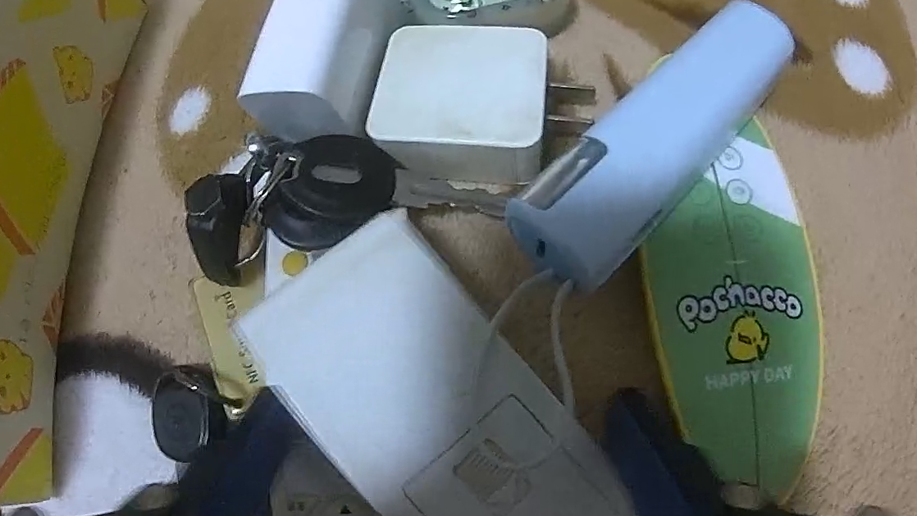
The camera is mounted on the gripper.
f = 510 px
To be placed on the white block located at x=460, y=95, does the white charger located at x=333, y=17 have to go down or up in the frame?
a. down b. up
a

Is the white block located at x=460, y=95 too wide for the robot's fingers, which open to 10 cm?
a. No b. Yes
a

